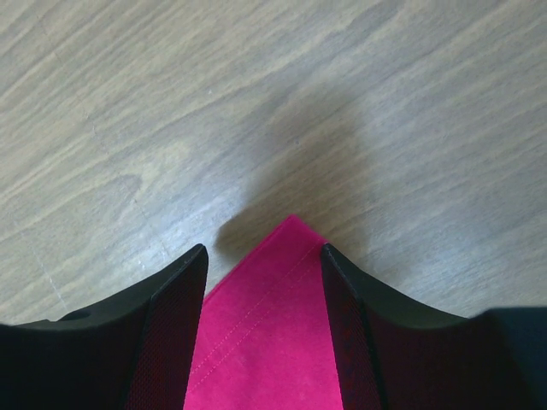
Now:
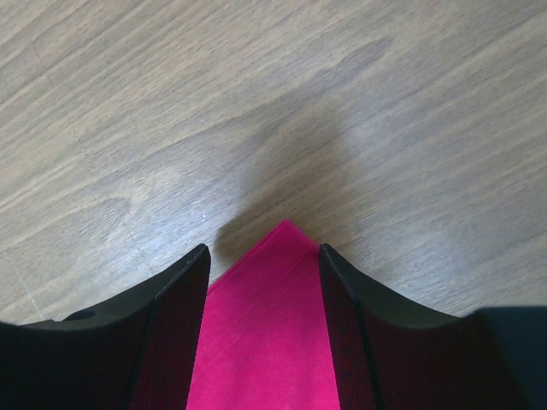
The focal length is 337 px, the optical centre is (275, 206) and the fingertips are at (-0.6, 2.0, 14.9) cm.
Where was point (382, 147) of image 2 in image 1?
[396, 111]
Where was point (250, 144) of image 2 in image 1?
[259, 115]
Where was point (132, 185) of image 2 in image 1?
[142, 162]
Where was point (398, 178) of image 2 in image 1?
[414, 144]
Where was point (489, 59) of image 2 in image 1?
[512, 11]
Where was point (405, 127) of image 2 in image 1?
[421, 90]
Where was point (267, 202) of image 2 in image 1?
[279, 174]
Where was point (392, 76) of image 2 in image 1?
[406, 36]
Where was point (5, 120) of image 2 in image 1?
[17, 100]
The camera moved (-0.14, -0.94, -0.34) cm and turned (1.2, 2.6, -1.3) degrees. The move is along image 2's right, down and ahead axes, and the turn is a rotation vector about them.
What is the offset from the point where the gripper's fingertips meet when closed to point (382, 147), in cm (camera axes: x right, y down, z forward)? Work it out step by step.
In image 1: (396, 111)
Lens distortion: small
Corrected for the turn = (396, 111) rotated by (-1.2, -2.6, 1.3) degrees = (380, 122)
Disparity in y = 122 - 147 = -25 px
Pixels from centre = 122 - 206 = -84 px
Depth = (focal length * move down - pixels from centre * move ahead) / disparity = (337 * (-0.94) - (-84) * (-0.34)) / (-25) = (-316.78 - 28.56) / (-25) = -345.34 / (-25) = 13.8 cm
Right of the camera = (x - centre x) * depth / focal length = (382 - 275) * 13.8 / 337 = 4.4 cm
Down from the camera = (y - centre y) * depth / focal length = (147 - 206) * 13.8 / 337 = -2.4 cm
From the fingertips = (right, down, depth) - fingertips = (4.4, -2.4, 13.8) - (-0.6, 2.0, 14.9) = (5.0, -4.4, -1.1) cm
Is that point where the fingertips would close? no
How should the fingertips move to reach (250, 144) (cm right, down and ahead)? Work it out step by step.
In image 1: (259, 115)
Lens distortion: small
Corrected for the turn = (259, 115) rotated by (-1.2, -2.6, 1.3) degrees = (246, 122)
Disparity in y = 122 - 144 = -22 px
Pixels from centre = 122 - 206 = -84 px
Depth = (focal length * move down - pixels from centre * move ahead) / disparity = (337 * (-0.94) - (-84) * (-0.34)) / (-22) = (-316.78 - 28.56) / (-22) = -345.34 / (-22) = 15.7 cm
Right of the camera = (x - centre x) * depth / focal length = (250 - 275) * 15.7 / 337 = -1.2 cm
Down from the camera = (y - centre y) * depth / focal length = (144 - 206) * 15.7 / 337 = -2.9 cm
From the fingertips = (right, down, depth) - fingertips = (-1.2, -2.9, 15.7) - (-0.6, 2.0, 14.9) = (-0.6, -4.9, 0.8) cm
Is that point where the fingertips would close? no
